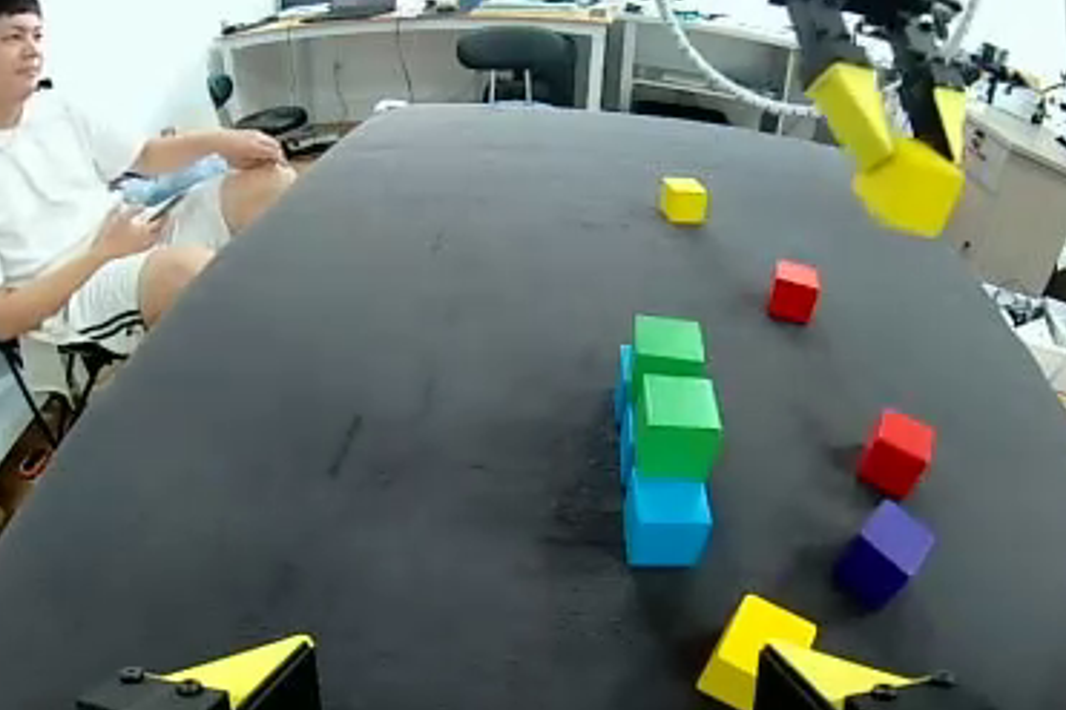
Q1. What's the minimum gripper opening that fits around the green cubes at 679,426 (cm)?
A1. Looks like 3.2 cm.

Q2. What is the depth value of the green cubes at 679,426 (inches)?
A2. That's 8.8 in.

